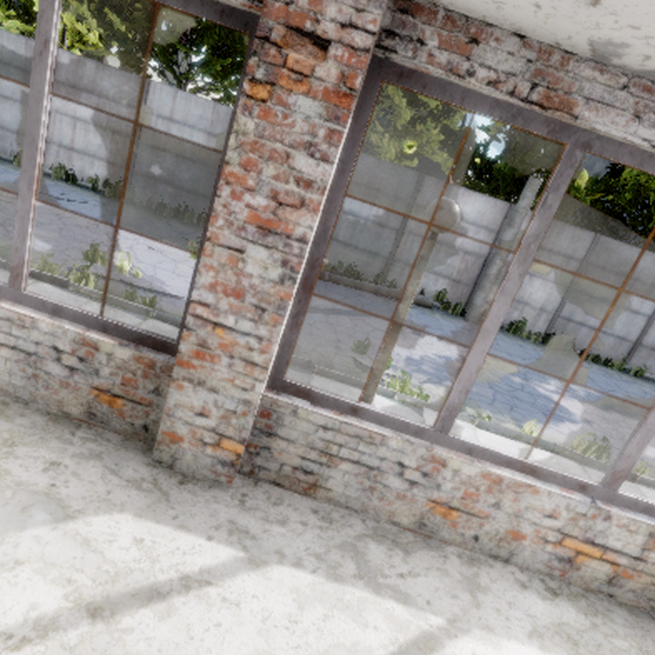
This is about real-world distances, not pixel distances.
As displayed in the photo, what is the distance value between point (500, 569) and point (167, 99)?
56.3 ft

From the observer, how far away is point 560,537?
3.90 m

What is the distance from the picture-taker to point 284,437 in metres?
3.80

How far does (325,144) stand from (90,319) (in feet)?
6.75

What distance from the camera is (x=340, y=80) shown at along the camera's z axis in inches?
115

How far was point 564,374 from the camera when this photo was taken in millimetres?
15145

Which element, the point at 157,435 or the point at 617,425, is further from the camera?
the point at 617,425

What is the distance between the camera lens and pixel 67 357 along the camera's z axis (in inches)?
146

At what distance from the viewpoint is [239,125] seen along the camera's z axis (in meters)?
3.02

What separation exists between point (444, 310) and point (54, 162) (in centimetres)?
1388

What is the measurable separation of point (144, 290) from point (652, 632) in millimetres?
9307

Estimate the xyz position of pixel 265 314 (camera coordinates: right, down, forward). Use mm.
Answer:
(-395, -75, 3325)

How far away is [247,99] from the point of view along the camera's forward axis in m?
2.98

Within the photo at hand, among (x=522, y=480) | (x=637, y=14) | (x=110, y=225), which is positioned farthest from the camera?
(x=110, y=225)

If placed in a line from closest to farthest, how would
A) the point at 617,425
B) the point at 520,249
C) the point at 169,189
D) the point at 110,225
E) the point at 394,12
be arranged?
the point at 394,12
the point at 520,249
the point at 617,425
the point at 110,225
the point at 169,189

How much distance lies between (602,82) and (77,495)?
12.6 feet

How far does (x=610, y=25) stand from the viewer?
2.49 metres

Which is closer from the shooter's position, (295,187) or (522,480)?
(295,187)

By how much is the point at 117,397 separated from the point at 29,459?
2.31 feet

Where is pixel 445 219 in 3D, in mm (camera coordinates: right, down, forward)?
(1041, -952, 4900)

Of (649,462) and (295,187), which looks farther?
(649,462)

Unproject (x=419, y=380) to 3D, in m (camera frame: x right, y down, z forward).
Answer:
(1.79, 1.09, 10.66)

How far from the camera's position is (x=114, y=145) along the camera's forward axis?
17.6 metres
